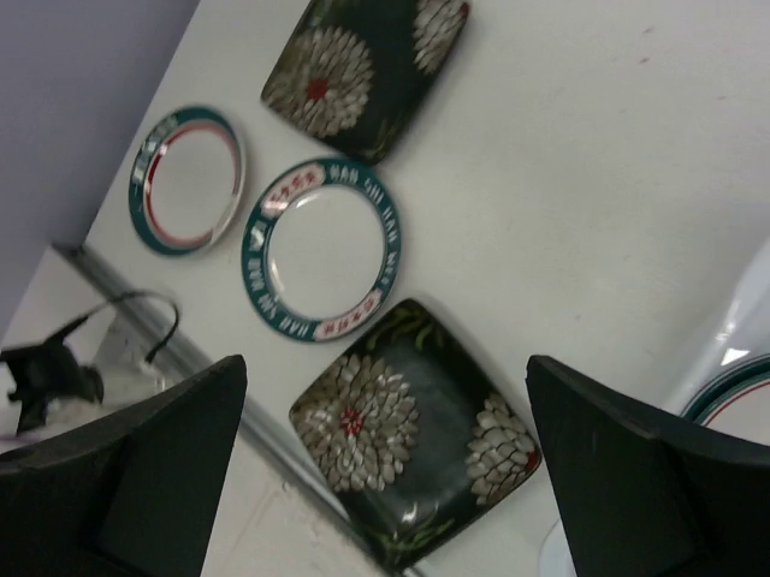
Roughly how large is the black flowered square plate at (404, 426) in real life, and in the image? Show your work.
True size ≈ 19.0 cm
Edge pixels: (344, 354), (472, 520)
Size in the image = sqrt((472 - 344)^2 + (520 - 354)^2) = 210 px
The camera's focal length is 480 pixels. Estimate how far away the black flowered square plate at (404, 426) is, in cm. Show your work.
Depth = focal length * true size / size in the image = 480 * 19.0 / 210 = 43.4 cm
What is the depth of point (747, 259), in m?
0.362
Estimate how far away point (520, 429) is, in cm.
39.6
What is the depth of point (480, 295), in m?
0.445
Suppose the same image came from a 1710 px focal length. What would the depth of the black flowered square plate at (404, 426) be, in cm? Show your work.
Depth = focal length * true size / size in the image = 1710 * 19.0 / 210 = 154.7 cm
